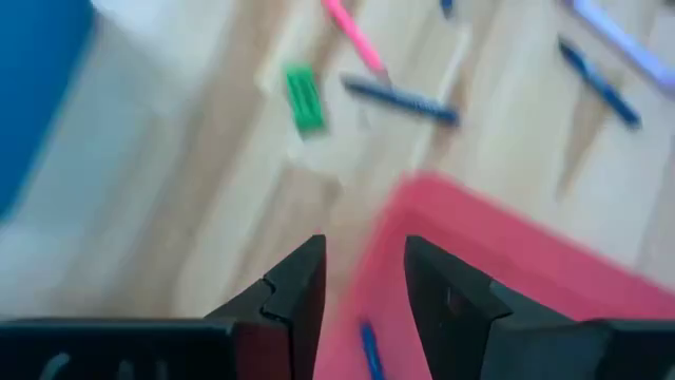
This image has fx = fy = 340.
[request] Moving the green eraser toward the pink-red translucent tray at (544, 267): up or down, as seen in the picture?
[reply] Down
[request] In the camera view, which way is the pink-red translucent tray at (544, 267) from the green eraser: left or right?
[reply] Right
